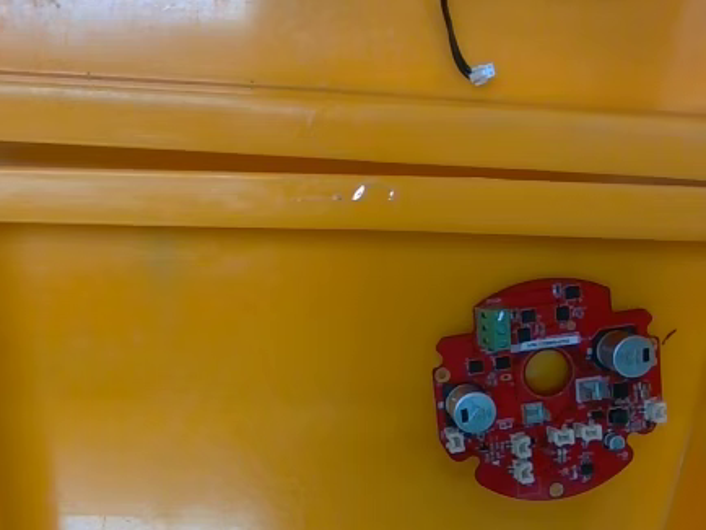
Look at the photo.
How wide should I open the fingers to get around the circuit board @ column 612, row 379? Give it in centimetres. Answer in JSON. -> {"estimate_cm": 9.0}
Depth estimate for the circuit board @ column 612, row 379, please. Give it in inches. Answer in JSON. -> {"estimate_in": 10.0}
